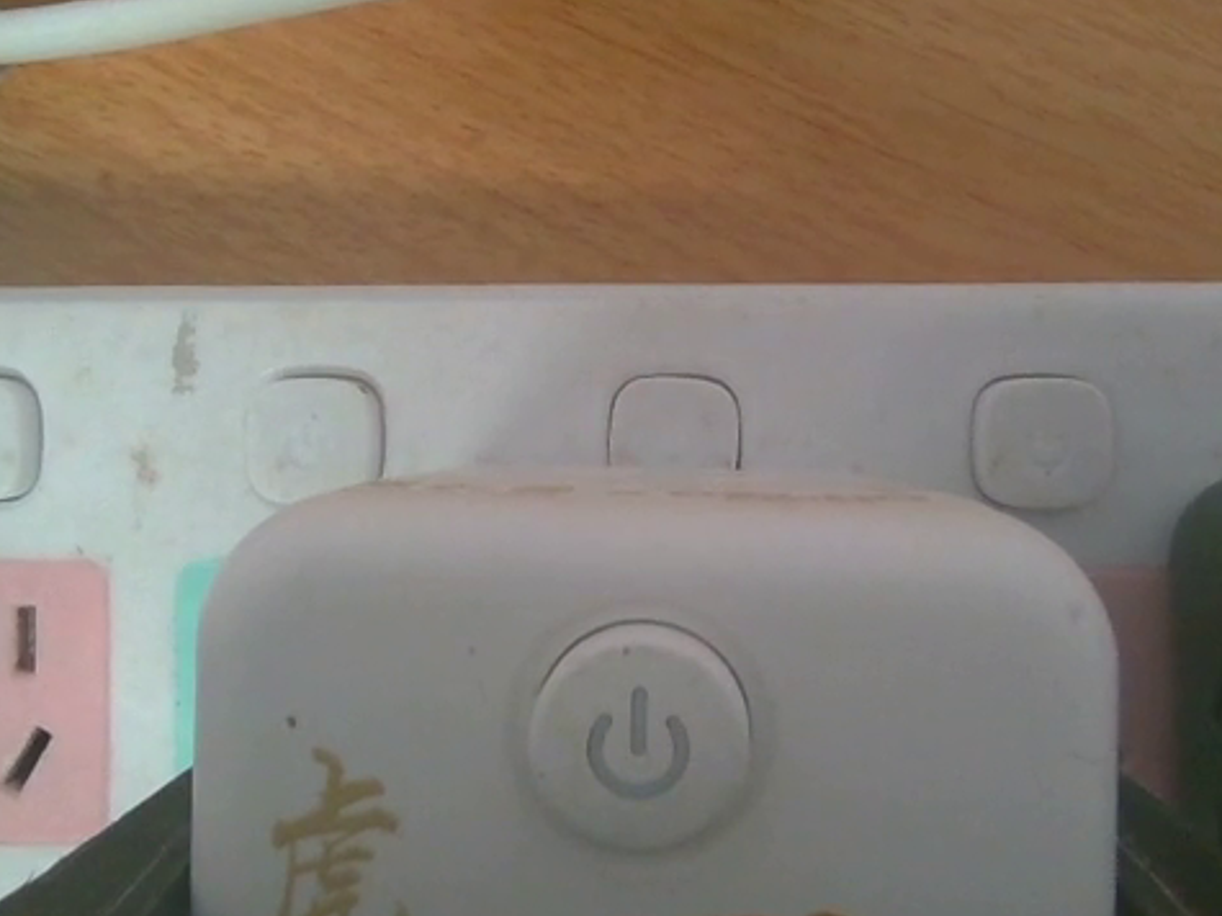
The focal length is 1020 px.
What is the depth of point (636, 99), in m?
0.148
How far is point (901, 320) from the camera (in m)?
0.119
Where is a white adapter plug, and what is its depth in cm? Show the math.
Location: (567, 744)
Edge pixels: (196, 750), (1115, 750)
Size in the image = 1115 - 196 = 919 px
Actual size: about 5.4 cm
Depth = focal length * actual size / size in the image = 1020 * 5.4 / 919 = 6.0 cm
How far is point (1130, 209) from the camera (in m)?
0.145
